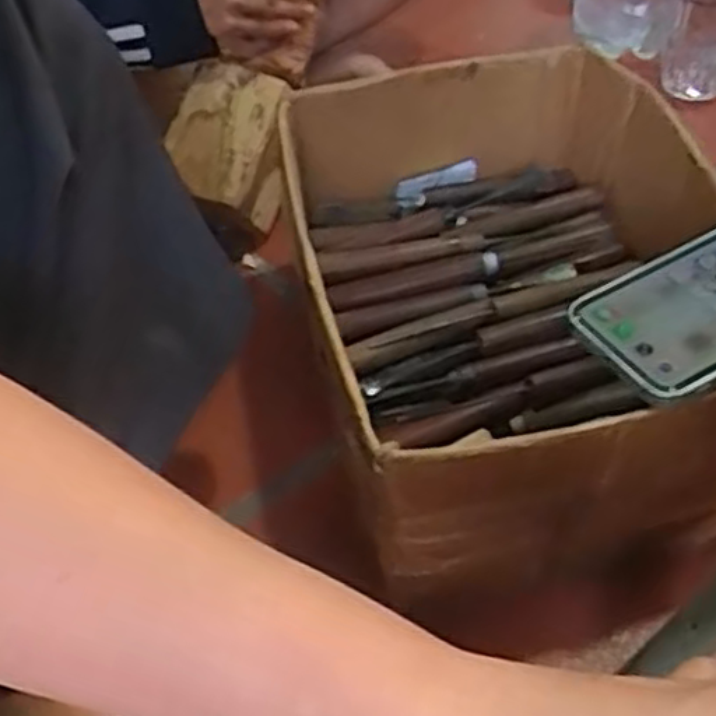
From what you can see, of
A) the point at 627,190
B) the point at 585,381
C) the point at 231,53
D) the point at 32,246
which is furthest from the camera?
the point at 231,53

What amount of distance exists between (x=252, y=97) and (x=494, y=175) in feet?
0.645

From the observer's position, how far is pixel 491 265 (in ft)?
2.100

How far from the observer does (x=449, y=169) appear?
69.9 cm

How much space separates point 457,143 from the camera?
690mm

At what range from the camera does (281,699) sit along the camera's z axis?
0.211 meters

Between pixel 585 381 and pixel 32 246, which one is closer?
pixel 32 246

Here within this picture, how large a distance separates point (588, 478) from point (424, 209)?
0.291 metres

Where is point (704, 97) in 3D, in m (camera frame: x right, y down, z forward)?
(0.327, -0.247, 0.869)

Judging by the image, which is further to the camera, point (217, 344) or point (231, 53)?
point (231, 53)

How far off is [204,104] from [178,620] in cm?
58.6

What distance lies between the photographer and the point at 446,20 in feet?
3.301

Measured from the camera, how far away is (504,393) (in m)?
0.582

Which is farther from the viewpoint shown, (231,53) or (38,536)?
(231,53)

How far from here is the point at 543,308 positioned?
60.9 cm

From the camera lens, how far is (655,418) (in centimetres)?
44.3

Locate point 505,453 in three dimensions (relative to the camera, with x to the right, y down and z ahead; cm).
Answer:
(6.7, 4.3, 43.4)

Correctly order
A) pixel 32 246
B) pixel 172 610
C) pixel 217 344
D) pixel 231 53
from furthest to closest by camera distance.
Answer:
pixel 231 53 > pixel 217 344 > pixel 32 246 > pixel 172 610

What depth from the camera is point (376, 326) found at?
62.9 cm

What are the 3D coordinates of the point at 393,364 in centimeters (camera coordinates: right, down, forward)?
(2.3, 0.3, 61.0)

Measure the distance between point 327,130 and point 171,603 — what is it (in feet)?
1.663

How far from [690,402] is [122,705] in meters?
0.301

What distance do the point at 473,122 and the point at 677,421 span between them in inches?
12.49
